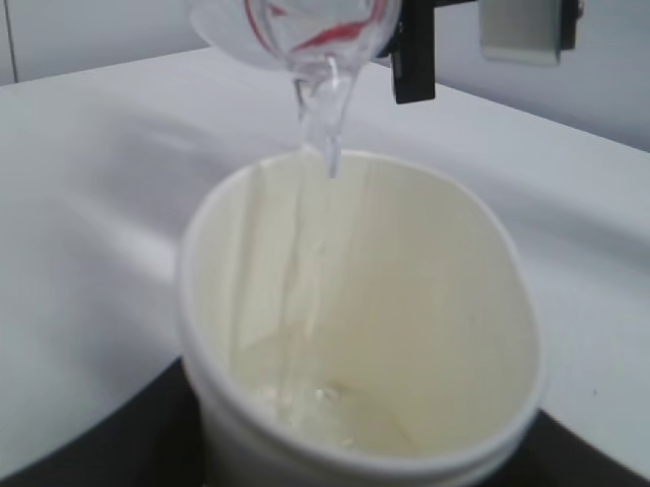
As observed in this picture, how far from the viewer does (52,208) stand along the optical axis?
9.94 inches

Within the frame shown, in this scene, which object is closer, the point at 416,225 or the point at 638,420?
the point at 416,225

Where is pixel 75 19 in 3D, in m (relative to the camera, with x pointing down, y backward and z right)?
(-0.171, -0.415, -0.205)

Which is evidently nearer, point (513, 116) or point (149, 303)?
point (149, 303)

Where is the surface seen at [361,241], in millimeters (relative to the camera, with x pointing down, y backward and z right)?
(4, -124, 9)

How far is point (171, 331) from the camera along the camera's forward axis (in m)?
0.197

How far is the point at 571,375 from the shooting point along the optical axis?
21.7cm

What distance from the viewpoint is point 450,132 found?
45.8 cm

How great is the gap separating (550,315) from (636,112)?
0.346m

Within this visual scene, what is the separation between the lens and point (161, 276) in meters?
0.224

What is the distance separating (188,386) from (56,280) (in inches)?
5.78

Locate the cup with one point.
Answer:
(367, 335)

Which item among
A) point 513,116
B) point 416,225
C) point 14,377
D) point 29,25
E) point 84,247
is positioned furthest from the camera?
point 513,116

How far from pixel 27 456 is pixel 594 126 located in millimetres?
550

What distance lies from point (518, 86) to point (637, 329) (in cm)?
35.8

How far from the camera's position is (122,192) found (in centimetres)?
27.8

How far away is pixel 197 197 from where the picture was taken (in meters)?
0.287

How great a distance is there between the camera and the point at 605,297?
0.275m
